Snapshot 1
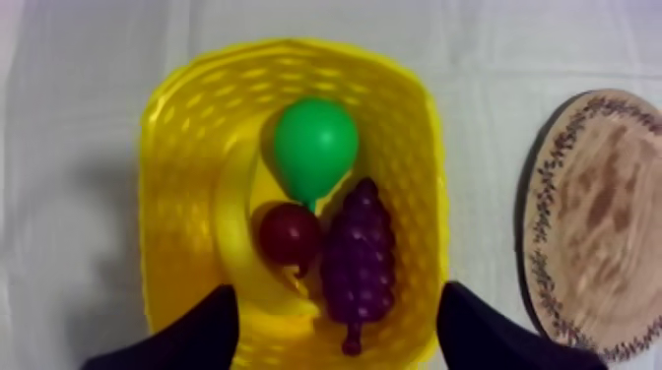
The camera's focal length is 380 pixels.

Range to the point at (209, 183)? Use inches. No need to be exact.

12 inches

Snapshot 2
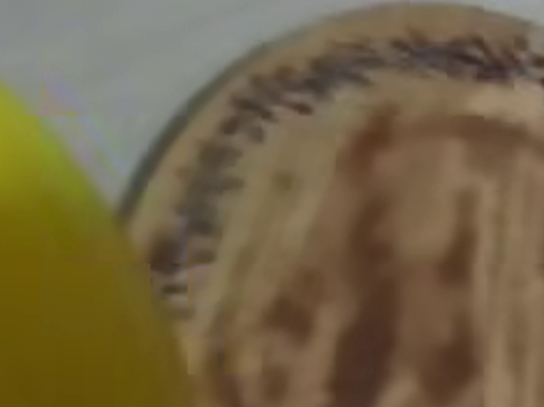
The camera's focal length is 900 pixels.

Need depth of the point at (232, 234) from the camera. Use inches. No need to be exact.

14 inches

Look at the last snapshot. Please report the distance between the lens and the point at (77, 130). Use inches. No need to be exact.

14 inches

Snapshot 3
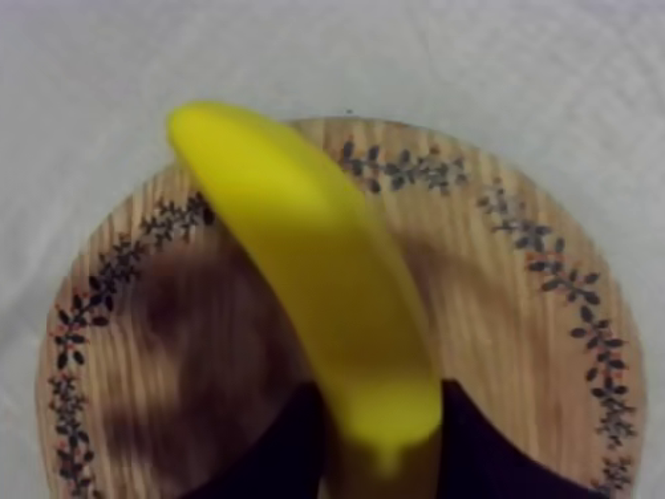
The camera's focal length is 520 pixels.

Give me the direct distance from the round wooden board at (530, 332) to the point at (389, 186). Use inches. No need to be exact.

4 inches

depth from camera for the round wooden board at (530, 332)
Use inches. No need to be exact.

9 inches

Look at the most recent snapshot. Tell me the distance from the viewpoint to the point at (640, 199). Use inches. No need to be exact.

10 inches

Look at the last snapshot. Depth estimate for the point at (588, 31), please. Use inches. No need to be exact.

10 inches

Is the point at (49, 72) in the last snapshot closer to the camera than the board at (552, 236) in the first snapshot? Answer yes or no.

yes

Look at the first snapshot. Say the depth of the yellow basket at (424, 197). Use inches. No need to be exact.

10 inches

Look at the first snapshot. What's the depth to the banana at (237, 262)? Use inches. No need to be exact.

12 inches

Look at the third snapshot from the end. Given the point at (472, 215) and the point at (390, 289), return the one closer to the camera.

the point at (390, 289)

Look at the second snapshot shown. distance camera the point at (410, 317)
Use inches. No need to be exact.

15 inches

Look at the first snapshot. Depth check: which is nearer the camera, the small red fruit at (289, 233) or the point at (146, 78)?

the small red fruit at (289, 233)

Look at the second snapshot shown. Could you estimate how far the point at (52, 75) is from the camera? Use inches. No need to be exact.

14 inches

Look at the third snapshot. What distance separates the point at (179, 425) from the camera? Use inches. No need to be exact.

9 inches

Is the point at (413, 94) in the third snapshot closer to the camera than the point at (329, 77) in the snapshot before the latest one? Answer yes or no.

yes

